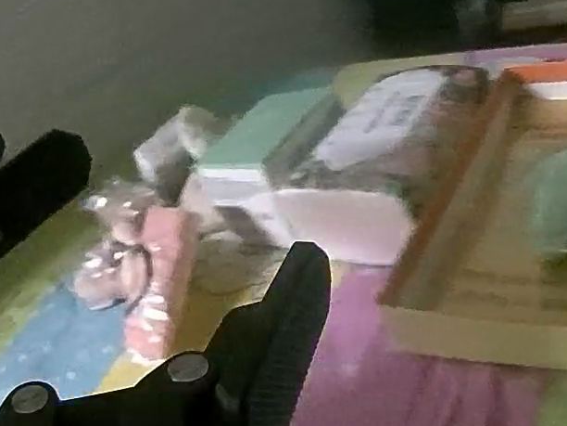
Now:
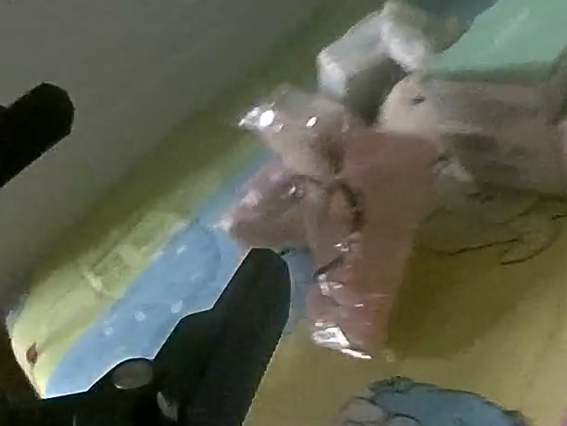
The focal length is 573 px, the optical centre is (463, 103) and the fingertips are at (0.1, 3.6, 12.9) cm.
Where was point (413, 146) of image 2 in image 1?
[187, 218]
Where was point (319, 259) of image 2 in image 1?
[129, 304]
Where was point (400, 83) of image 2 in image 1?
[193, 170]
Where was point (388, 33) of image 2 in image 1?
[182, 132]
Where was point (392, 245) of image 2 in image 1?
[175, 292]
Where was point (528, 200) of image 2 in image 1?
[275, 252]
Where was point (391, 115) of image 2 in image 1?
[187, 195]
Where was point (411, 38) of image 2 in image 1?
[196, 135]
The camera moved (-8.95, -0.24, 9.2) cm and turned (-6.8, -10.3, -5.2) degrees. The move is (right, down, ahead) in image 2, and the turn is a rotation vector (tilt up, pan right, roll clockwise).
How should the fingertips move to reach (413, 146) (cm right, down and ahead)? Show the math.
Match in image 1: (187, 218)
Lens distortion: too large to triangulate
Depth: about 24.2 cm
Right of the camera = (x - centre x) * depth / focal length = (413 - 463) * 24.2 / 573 = -2.1 cm
Down from the camera = (y - centre y) * depth / focal length = (146 - 103) * 24.2 / 573 = 1.8 cm
Offset = (right, down, depth) - fingertips = (-2.1, 1.8, 24.2) - (0.1, 3.6, 12.9) = (-2.2, -1.8, 11.3) cm
Is that point where the fingertips would close? no
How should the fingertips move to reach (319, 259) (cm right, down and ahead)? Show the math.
Match in image 1: (129, 304)
Lens distortion: too large to triangulate
Depth: about 23.6 cm
Right of the camera: about -6.2 cm
Down from the camera: about 6.7 cm
Offset = (right, down, depth) - fingertips = (-6.2, 6.7, 23.6) - (0.1, 3.6, 12.9) = (-6.3, 3.1, 10.7) cm
Is that point where the fingertips would close? no
